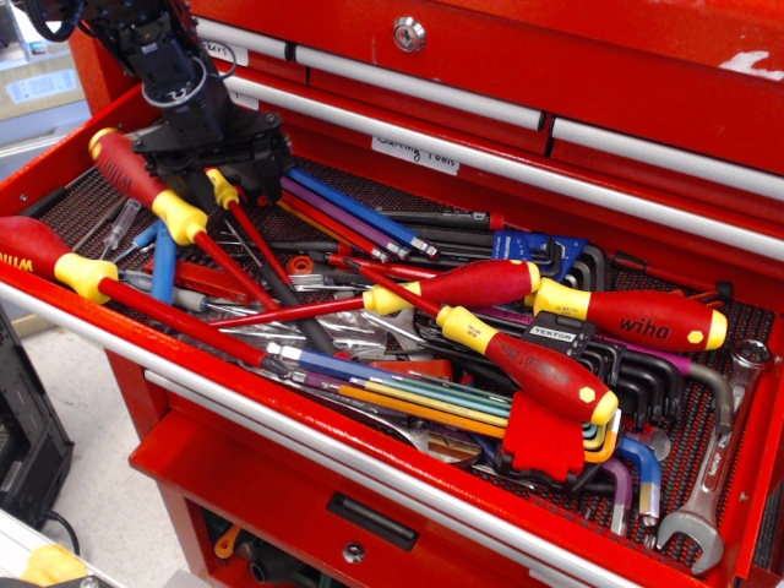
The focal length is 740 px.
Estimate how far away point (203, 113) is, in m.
0.461
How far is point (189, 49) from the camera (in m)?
0.439
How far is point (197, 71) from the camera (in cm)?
45.3
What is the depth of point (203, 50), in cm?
46.9
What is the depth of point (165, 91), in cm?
44.4
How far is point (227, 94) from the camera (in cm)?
50.2
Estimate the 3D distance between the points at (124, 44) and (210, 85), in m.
0.056
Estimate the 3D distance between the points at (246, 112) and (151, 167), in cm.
7.8
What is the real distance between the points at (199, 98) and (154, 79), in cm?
2.7
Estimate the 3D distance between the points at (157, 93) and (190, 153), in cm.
7.0
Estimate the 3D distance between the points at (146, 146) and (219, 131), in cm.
5.5
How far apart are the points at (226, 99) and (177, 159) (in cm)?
5.3
